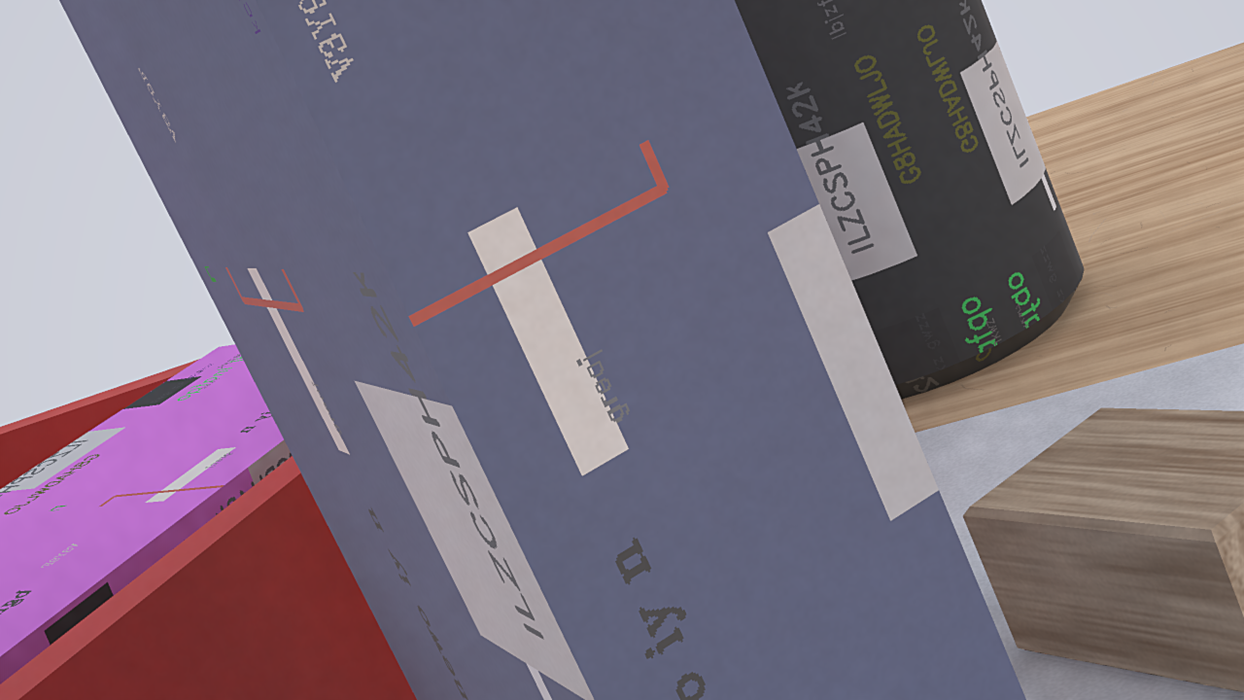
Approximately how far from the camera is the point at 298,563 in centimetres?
27.5

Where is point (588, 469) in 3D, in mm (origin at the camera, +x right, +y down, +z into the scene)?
(-3, 10, 151)

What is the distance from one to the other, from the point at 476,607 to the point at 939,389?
264mm

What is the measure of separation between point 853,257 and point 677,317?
0.264 m

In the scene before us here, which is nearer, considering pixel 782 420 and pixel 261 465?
pixel 782 420

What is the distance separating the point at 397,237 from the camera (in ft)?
0.470

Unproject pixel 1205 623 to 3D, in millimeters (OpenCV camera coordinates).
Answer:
(82, 39, 245)

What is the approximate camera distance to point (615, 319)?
0.151m

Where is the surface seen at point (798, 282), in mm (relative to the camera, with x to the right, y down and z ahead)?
(16, -6, 159)

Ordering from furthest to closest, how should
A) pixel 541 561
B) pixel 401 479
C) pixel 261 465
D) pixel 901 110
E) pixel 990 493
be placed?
1. pixel 901 110
2. pixel 261 465
3. pixel 990 493
4. pixel 401 479
5. pixel 541 561

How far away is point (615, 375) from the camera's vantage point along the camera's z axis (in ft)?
0.498

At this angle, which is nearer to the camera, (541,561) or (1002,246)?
(541,561)

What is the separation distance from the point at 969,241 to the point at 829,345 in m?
0.260

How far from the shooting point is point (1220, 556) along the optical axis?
236mm

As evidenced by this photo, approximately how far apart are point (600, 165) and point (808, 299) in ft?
0.078

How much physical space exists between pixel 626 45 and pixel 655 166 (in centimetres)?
1.1

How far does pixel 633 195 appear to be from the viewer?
15.2cm

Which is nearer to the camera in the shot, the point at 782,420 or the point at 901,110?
the point at 782,420

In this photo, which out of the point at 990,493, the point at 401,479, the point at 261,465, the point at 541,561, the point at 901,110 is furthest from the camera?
the point at 901,110

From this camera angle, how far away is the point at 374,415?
0.175 metres

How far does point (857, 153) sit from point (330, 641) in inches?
7.35

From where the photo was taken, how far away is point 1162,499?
0.252 metres

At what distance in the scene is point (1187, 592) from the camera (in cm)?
24.5
